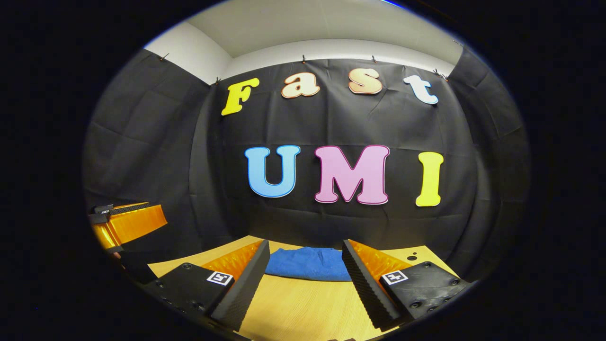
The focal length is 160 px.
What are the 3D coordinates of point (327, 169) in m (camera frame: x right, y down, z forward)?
(0.114, -0.025, 0.734)

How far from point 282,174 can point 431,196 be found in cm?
82.2

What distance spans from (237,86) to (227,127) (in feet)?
1.231

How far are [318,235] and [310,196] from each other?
25.4 centimetres

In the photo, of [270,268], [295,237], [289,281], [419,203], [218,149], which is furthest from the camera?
[218,149]

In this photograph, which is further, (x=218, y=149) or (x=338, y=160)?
(x=218, y=149)

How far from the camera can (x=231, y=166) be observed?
892 mm

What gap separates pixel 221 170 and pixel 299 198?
58.0cm

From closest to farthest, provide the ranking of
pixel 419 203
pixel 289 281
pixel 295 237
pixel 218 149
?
1. pixel 289 281
2. pixel 419 203
3. pixel 295 237
4. pixel 218 149

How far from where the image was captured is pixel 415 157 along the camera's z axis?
1.977 feet

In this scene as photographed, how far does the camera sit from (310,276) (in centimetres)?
46.5

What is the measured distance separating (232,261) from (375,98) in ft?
2.930

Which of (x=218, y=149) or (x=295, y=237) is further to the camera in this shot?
(x=218, y=149)

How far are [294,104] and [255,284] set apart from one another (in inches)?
34.65

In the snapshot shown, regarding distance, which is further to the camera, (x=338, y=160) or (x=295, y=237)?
(x=295, y=237)

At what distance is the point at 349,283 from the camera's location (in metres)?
0.406

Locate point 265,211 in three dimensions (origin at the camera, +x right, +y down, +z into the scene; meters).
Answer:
(-0.228, 0.251, 0.846)

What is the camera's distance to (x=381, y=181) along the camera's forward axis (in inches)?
25.81

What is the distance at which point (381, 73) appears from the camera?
62.8 cm

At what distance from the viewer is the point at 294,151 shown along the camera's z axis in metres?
0.782

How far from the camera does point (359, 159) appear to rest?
2.253 feet

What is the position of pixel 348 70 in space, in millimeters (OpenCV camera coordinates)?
(267, -711, 683)

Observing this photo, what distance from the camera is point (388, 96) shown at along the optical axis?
2.063 ft
